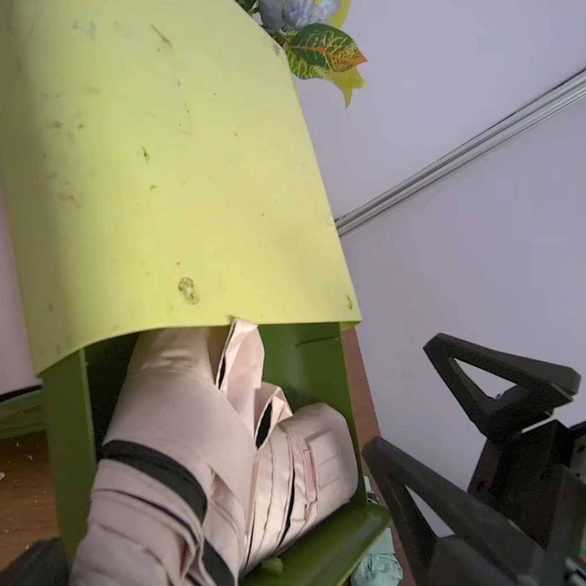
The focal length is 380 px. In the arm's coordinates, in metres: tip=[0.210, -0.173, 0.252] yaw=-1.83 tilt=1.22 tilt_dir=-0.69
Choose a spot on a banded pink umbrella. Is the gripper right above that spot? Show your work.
Banded pink umbrella: at (167, 493)
Going straight down, the gripper lands at: (191, 554)
Gap right in the image ≈ -0.010 m
Gap up in the image ≈ 0.014 m
Image right, in the arm's axes = (cos(yaw), sin(yaw)) = (cos(-1.83), sin(-1.83)) = (-0.256, -0.967)
Image up, in the arm's axes = (-sin(yaw), cos(yaw)) = (0.967, -0.256)
Move = gap right × image right + gap up × image up = -0.010 × (-0.256, -0.967) + 0.014 × (0.967, -0.256) = (0.016, 0.006) m
New position = tip + move = (0.210, -0.173) + (0.016, 0.006) = (0.226, -0.167) m
Length of the move = √(0.016² + 0.006²) = 0.017 m
Lined up (within 0.02 m)? 0.017 < 0.02, so yes
